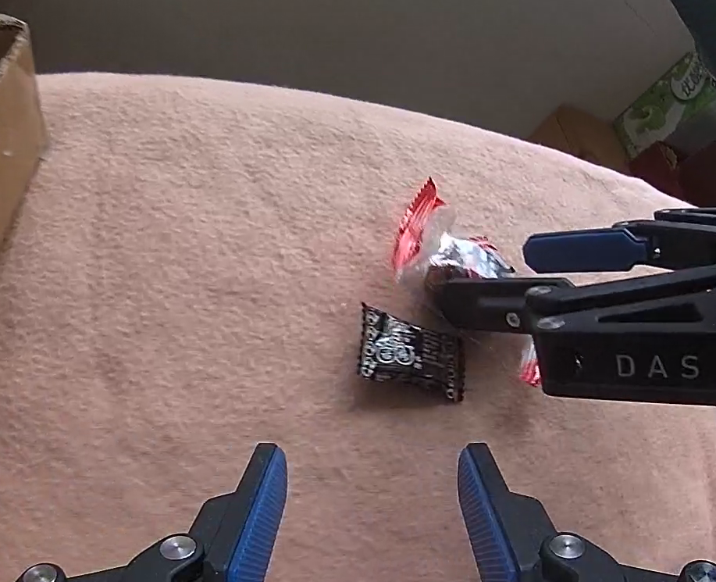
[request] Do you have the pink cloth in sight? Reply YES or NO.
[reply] YES
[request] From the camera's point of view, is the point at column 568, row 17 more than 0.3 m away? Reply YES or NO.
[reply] YES
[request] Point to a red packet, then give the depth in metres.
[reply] column 443, row 251, 0.185 m
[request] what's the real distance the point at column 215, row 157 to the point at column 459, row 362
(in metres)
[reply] 0.134
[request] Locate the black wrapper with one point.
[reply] column 408, row 352
